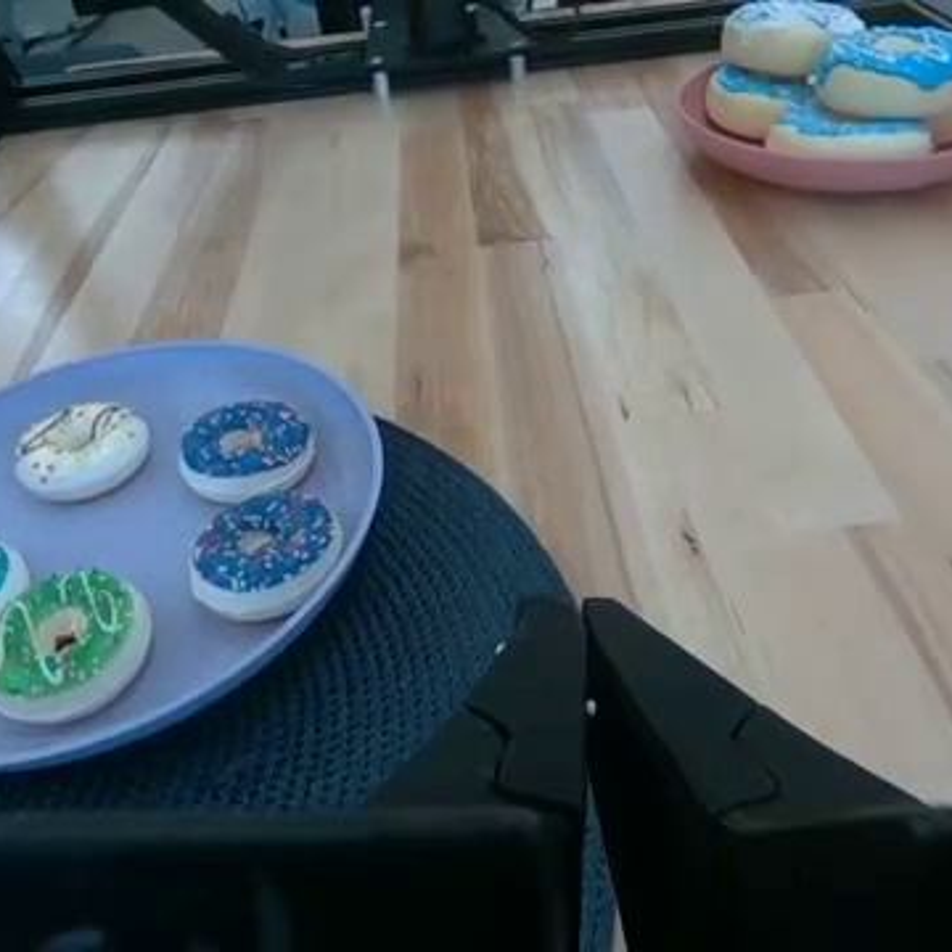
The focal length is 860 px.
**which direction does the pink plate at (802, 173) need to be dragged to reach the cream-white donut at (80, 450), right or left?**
Left

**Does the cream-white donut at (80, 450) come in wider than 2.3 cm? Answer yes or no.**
Yes

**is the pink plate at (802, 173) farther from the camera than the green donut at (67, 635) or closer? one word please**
Farther

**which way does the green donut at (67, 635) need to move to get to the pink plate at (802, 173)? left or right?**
Right

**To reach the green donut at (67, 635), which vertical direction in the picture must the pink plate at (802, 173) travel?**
Down

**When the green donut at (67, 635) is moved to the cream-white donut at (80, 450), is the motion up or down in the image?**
Up

